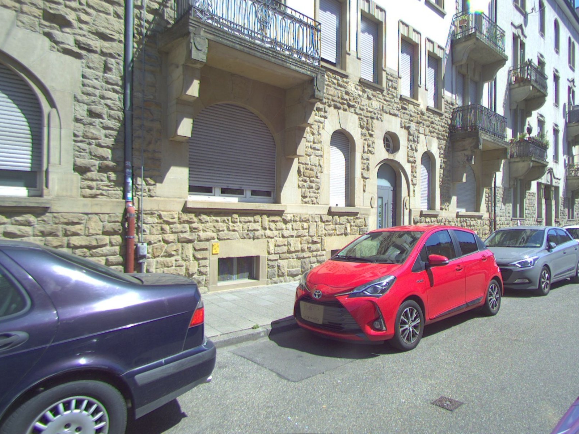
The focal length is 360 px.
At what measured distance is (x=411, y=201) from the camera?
38.2ft

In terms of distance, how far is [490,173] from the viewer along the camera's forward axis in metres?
14.9

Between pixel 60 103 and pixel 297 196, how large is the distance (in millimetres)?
4883

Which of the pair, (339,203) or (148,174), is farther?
(339,203)

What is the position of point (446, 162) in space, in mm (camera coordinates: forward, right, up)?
(12928, 5775, 1921)

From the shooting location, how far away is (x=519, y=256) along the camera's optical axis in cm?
742

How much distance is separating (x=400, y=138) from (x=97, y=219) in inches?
348

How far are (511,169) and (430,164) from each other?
7201 mm

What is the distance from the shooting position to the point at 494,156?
14.8 meters

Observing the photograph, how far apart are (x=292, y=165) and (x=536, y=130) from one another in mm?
17797

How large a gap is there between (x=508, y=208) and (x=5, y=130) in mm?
18607

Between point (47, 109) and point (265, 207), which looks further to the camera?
point (265, 207)

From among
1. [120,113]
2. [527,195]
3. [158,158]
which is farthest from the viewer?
[527,195]

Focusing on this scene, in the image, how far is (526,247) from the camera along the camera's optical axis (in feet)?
25.4

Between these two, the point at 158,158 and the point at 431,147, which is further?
the point at 431,147

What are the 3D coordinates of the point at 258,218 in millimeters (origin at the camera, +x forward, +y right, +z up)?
(7835, -666, -33)

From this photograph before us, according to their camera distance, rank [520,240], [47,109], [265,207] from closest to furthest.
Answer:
[47,109] → [265,207] → [520,240]

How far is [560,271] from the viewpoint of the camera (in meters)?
7.82

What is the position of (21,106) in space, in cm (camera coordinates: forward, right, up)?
(551, -398, 157)

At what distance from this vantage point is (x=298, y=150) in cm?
808

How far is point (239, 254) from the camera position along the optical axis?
7.58 m

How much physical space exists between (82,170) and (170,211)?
59.0 inches

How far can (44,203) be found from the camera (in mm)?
5451
